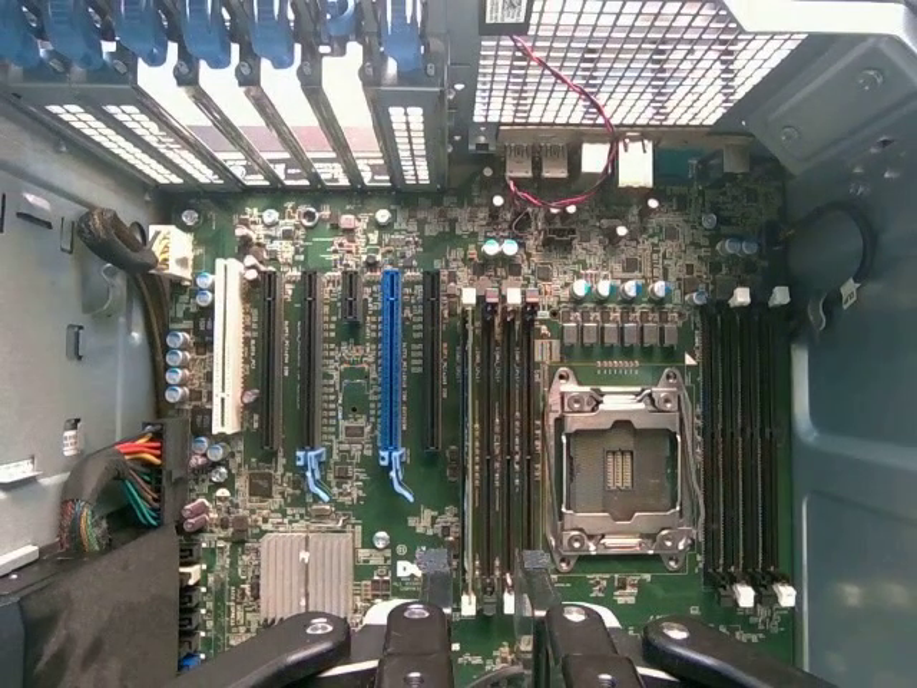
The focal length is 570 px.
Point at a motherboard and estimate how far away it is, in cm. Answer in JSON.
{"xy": [479, 379], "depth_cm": 29.2}
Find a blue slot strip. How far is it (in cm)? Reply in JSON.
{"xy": [390, 380], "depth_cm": 28.4}
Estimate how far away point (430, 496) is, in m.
0.290
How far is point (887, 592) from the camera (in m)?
0.232
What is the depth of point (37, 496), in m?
0.210
